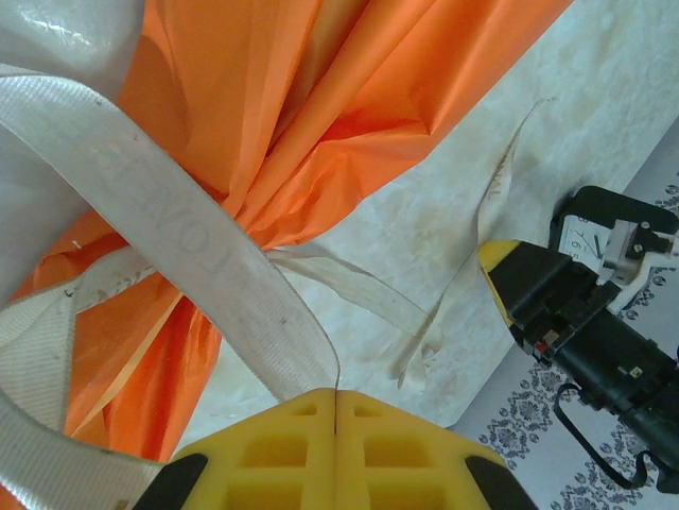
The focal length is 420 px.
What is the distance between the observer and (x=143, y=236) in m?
0.125

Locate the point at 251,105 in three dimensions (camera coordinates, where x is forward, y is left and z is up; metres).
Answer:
(0.118, 0.023, 0.043)

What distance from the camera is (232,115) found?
0.122 meters

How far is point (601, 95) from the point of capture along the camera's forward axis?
0.378 m

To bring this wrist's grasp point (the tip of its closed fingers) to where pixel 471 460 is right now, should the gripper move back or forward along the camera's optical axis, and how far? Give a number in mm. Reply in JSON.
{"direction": "back", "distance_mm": 31}

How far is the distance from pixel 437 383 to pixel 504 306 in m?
0.243

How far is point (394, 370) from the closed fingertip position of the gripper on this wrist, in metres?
0.337

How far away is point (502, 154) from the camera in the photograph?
0.323 m

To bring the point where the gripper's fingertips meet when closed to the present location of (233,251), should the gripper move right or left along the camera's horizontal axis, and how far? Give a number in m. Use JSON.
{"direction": "left", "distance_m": 0.030}

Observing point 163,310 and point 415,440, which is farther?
point 163,310

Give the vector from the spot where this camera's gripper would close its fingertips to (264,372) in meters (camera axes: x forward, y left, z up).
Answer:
(0.027, 0.021, 0.001)

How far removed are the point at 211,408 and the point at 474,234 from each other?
0.254 meters

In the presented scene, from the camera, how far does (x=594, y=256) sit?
0.475 metres

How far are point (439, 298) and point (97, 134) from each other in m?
0.327

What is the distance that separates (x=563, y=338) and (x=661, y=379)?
0.212ft

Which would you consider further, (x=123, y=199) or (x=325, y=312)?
(x=325, y=312)

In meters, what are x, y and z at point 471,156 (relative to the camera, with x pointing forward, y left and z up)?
(0.297, -0.099, 0.073)

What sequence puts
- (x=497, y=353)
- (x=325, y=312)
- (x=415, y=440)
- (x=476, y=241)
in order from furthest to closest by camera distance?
(x=497, y=353), (x=476, y=241), (x=325, y=312), (x=415, y=440)

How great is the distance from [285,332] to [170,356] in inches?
3.09

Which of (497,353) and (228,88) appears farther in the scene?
(497,353)

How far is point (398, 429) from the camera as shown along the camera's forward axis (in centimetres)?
7.2

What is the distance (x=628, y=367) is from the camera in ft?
0.916

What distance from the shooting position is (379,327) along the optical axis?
13.68 inches

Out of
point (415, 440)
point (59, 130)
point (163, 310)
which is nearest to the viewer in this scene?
point (415, 440)

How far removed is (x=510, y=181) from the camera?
355mm

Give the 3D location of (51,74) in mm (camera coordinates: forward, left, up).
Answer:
(126, 86, 56)

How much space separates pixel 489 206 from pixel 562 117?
0.324 feet
